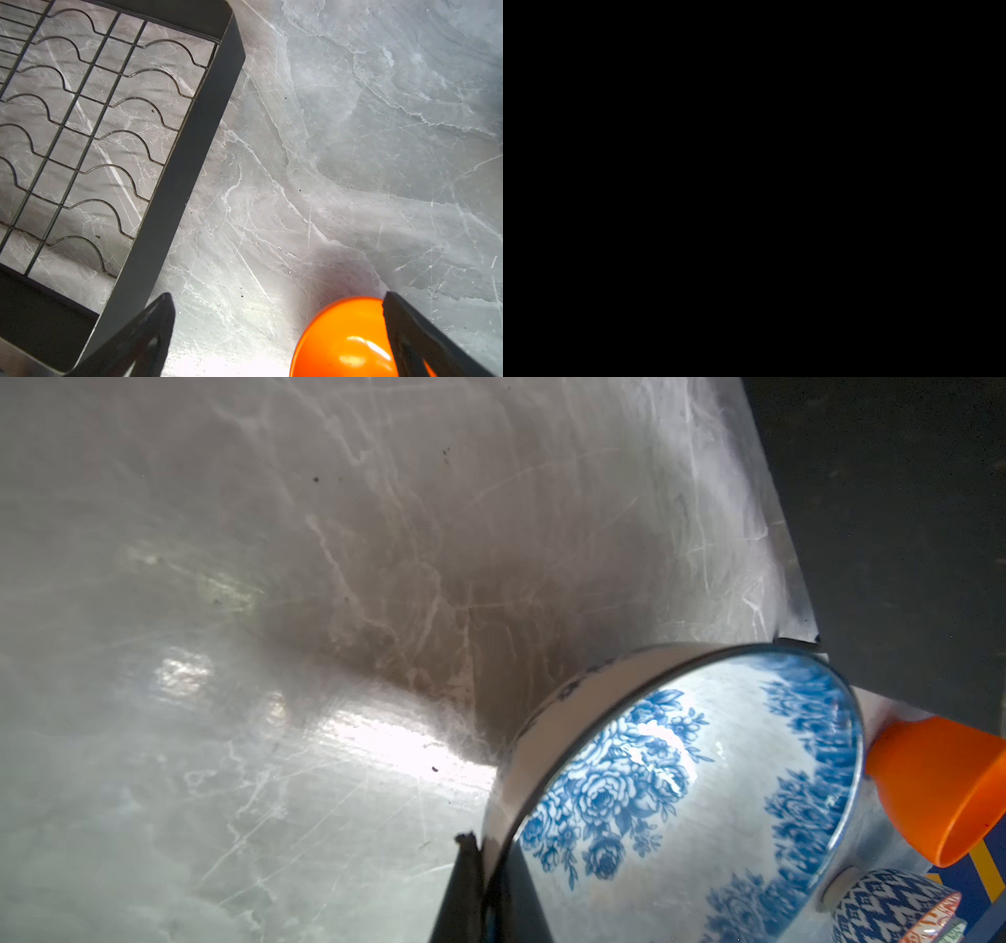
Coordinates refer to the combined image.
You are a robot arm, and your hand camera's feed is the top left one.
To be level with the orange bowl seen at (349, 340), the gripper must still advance 4.1 cm.
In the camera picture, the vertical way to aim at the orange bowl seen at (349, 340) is down.
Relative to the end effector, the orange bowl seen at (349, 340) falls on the right.
